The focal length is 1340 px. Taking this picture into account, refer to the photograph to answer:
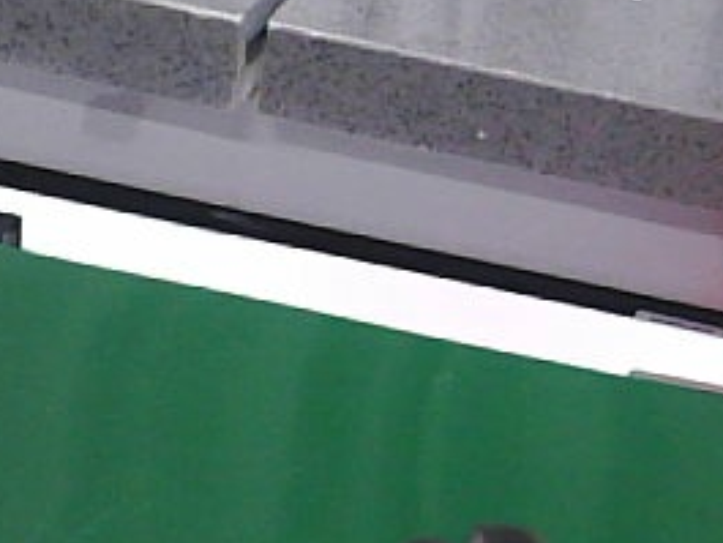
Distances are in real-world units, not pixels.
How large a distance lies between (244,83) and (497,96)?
10.0 centimetres

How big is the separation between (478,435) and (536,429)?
17 millimetres

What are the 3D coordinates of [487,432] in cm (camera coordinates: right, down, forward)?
(3.2, 4.1, 34.0)

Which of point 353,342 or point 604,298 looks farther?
point 604,298

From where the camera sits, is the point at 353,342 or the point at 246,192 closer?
the point at 353,342

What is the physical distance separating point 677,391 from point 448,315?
0.579 feet

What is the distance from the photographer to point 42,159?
581mm

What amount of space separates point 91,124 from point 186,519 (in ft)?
0.999

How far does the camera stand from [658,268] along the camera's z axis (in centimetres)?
55.6

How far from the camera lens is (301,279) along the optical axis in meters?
0.549

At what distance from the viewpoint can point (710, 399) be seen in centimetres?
36.9

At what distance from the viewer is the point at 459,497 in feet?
1.033

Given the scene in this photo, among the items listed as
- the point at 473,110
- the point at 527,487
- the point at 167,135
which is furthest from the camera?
the point at 167,135

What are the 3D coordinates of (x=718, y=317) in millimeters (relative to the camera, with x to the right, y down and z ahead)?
(152, 20, 562)

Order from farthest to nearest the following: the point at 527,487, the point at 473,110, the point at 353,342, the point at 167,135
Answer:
the point at 167,135 > the point at 473,110 > the point at 353,342 > the point at 527,487

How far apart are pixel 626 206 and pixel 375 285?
0.108m

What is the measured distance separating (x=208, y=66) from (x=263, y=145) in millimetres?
42

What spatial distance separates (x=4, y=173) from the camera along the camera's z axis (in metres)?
0.585

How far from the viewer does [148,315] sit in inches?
14.38

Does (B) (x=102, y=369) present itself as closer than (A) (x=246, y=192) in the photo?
Yes

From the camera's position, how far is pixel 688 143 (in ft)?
1.682

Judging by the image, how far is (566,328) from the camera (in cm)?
54.3

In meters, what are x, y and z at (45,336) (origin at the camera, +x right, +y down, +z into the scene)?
(-0.080, 0.017, 0.349)
